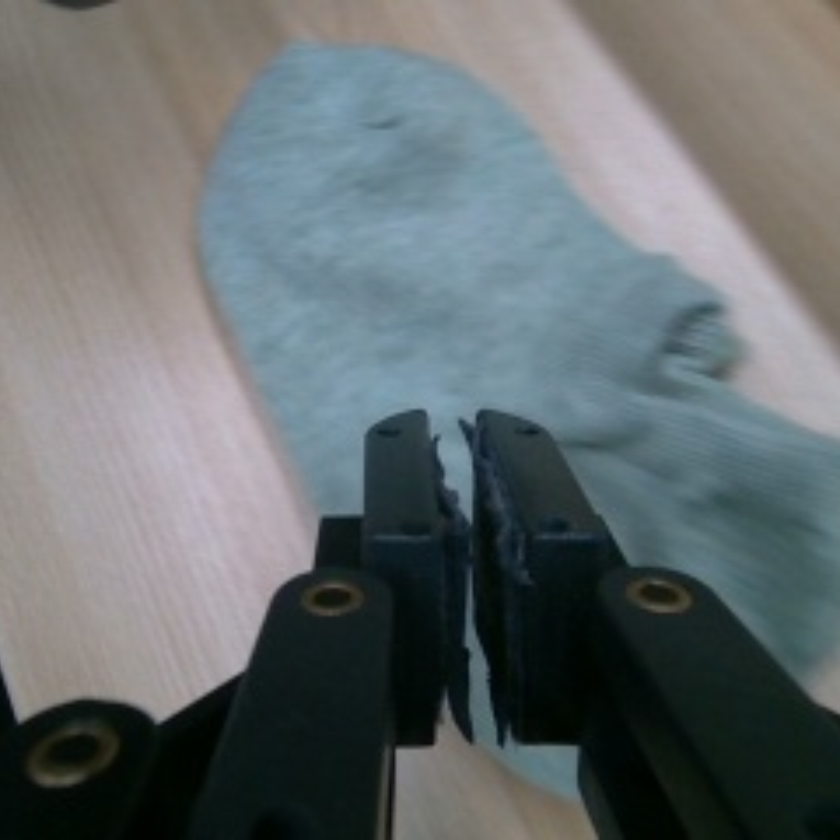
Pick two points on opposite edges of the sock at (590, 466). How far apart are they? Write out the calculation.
True size ≈ 15.2 cm
Endpoints: (225, 140), (815, 667)
Apparent size = √((815 - 225)² + (667 - 140)²) = 791 px
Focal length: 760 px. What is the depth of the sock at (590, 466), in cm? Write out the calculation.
Depth = focal length · true size / apparent size = 760 · 15.2 / 791 = 14.6 cm
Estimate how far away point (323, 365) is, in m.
0.15
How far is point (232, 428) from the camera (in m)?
0.16
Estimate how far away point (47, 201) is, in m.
0.18
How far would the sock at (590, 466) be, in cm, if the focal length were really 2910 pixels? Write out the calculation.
Depth = focal length · true size / apparent size = 2910 · 15.2 / 791 = 55.9 cm
